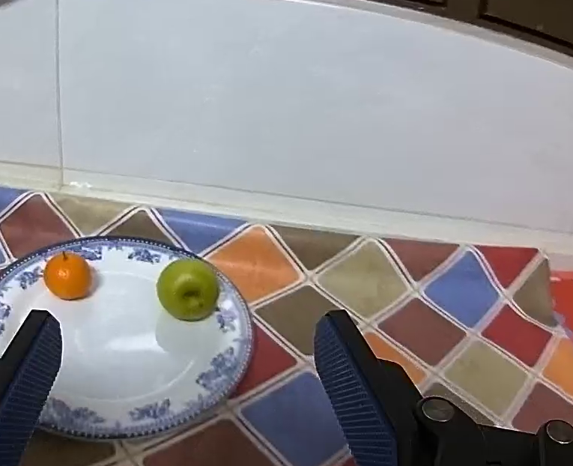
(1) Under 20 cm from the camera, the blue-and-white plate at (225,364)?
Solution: no
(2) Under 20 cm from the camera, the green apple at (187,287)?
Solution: no
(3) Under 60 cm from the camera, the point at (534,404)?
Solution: yes
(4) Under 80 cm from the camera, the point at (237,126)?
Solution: yes
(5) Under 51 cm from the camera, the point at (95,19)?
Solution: yes
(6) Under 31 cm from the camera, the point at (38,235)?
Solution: no
